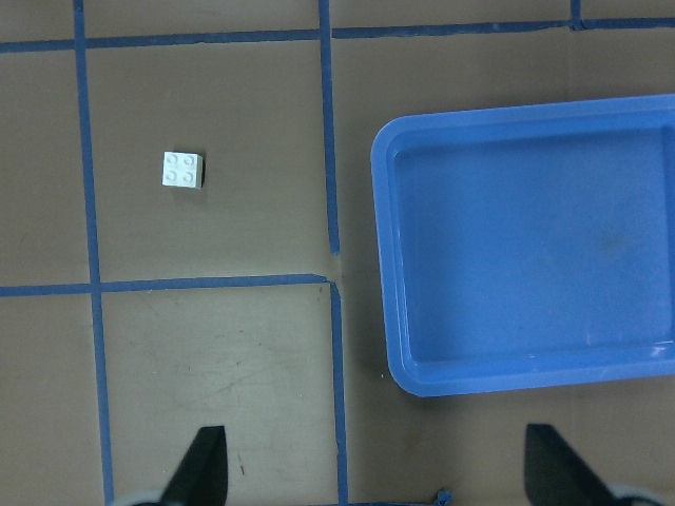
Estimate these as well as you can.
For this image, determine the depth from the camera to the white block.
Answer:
0.469 m
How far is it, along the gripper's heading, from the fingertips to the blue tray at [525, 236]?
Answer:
0.335 m
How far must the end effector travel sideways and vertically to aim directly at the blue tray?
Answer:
right: 0.170 m, up: 0.038 m
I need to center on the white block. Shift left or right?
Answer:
left
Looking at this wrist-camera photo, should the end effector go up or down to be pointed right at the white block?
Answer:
up
